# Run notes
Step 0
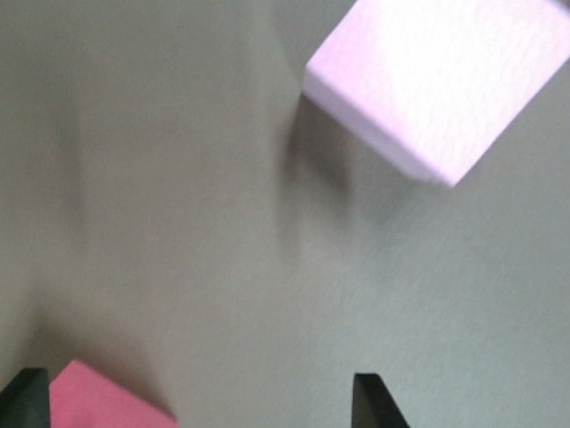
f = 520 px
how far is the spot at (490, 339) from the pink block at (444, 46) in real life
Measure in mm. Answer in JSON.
{"value_mm": 137}

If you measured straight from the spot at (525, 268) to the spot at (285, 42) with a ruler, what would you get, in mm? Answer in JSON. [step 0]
{"value_mm": 141}

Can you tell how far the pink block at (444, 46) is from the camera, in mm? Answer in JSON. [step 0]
{"value_mm": 159}

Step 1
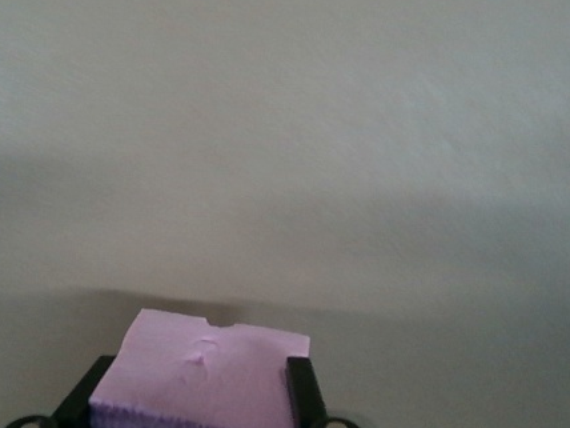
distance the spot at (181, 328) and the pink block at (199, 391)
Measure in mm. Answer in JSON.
{"value_mm": 36}

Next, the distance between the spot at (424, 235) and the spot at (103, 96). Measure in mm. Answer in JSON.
{"value_mm": 156}

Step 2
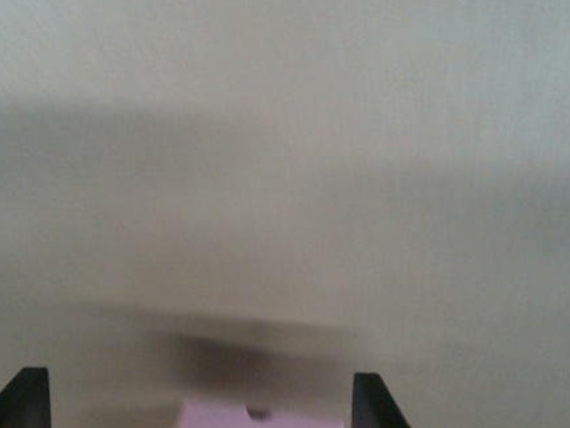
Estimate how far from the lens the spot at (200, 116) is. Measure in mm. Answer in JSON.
{"value_mm": 172}

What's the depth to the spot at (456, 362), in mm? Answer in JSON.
{"value_mm": 193}

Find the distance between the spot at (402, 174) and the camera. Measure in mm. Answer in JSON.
{"value_mm": 178}

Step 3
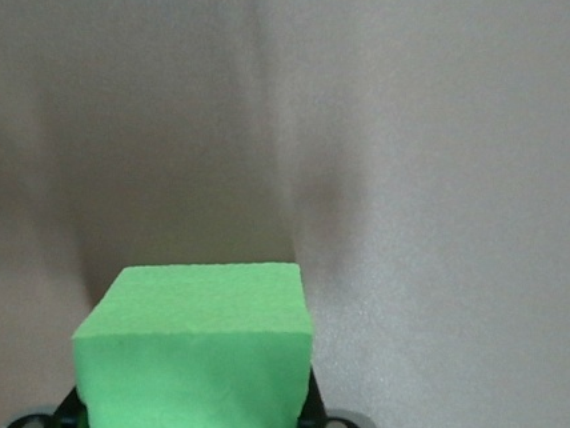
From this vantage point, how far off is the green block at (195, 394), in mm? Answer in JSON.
{"value_mm": 118}

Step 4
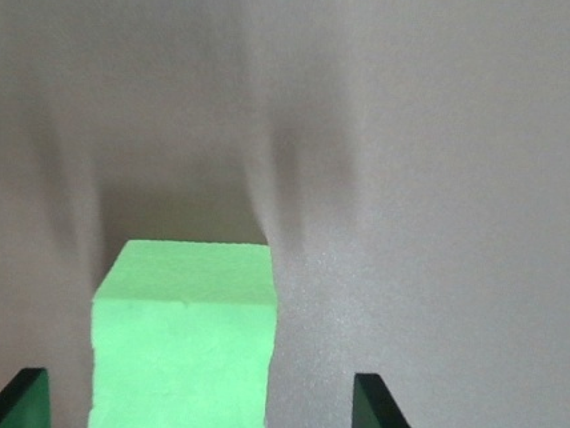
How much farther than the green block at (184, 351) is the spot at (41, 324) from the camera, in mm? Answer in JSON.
{"value_mm": 68}

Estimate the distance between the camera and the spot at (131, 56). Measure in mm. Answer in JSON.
{"value_mm": 196}

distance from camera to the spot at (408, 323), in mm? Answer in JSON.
{"value_mm": 233}

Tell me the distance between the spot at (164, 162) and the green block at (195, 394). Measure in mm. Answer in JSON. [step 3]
{"value_mm": 79}

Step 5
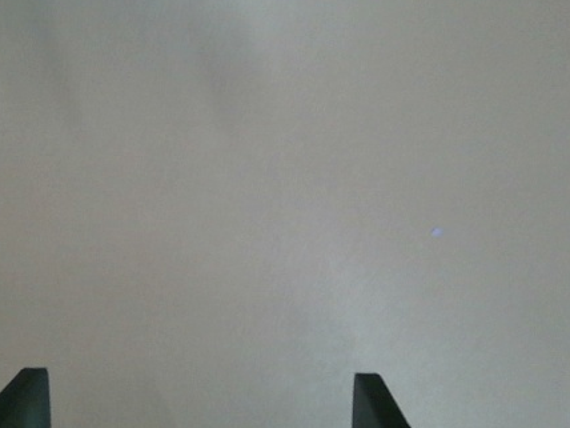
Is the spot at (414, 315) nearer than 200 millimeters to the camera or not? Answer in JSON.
{"value": false}

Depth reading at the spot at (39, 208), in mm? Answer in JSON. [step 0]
{"value_mm": 230}

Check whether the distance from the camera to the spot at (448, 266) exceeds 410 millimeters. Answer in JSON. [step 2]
{"value": false}

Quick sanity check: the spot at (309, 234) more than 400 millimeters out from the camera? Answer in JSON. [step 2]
{"value": false}

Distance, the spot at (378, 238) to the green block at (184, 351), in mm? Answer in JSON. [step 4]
{"value_mm": 103}

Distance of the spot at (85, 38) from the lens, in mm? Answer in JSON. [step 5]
{"value_mm": 331}

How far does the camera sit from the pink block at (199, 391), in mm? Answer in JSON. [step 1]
{"value_mm": 137}

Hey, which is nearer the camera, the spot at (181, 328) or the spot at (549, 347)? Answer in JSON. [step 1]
{"value": "spot at (181, 328)"}

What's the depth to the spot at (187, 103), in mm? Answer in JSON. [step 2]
{"value_mm": 171}

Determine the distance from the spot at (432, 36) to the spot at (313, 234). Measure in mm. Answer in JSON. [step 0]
{"value_mm": 100}

